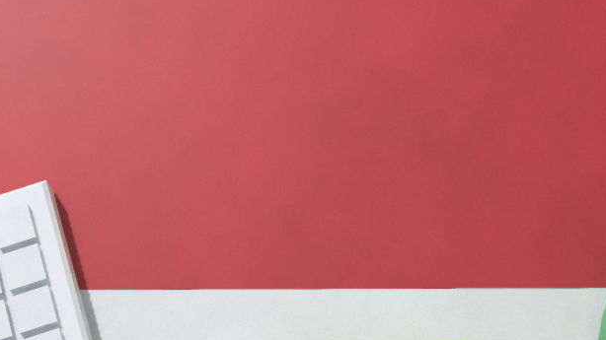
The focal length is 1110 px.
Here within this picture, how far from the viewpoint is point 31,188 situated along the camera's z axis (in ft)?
1.552

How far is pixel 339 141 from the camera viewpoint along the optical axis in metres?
0.490

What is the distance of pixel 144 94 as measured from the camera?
1.648 ft

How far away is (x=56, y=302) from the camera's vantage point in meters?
0.455

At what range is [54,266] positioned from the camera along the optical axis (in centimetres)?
46.0

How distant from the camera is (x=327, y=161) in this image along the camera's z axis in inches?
19.18

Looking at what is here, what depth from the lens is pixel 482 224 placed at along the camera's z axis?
47.4cm

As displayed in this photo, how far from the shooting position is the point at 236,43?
1.671 feet

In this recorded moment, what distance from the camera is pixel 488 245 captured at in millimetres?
471
